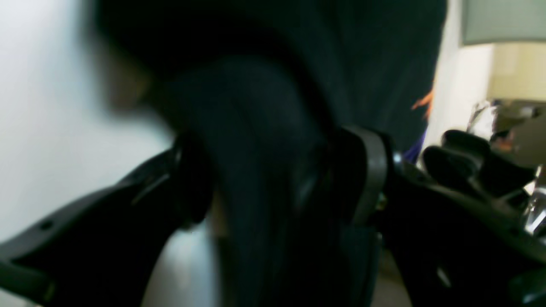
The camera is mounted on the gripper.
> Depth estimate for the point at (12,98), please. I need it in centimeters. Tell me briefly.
Close to 6.3 centimeters.
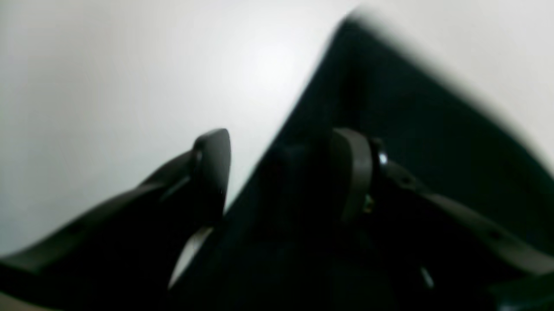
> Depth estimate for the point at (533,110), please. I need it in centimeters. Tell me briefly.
Close to 17.5 centimeters.
